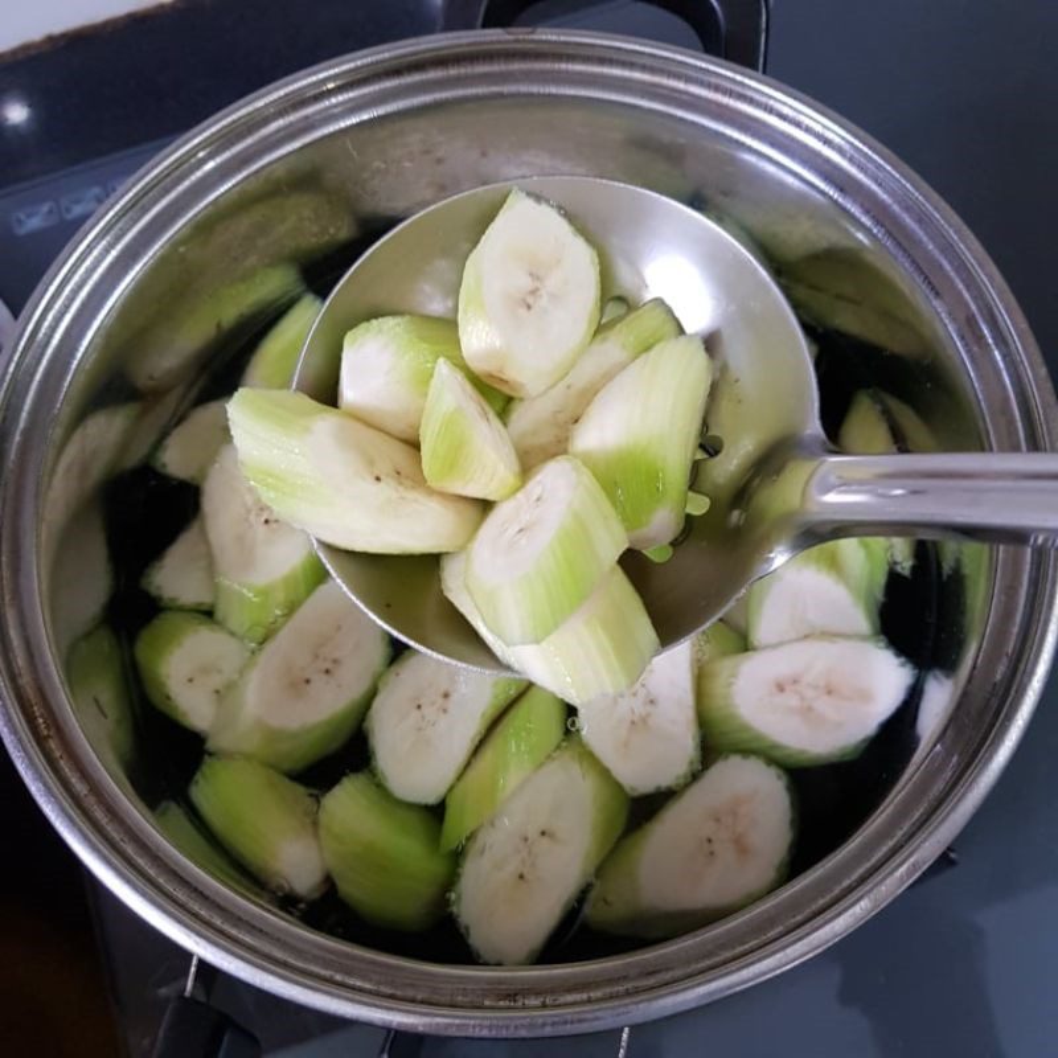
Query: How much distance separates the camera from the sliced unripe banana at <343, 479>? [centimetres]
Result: 37 centimetres
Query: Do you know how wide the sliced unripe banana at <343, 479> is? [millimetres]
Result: 24 millimetres
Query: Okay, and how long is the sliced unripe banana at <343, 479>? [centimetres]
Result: 5 centimetres
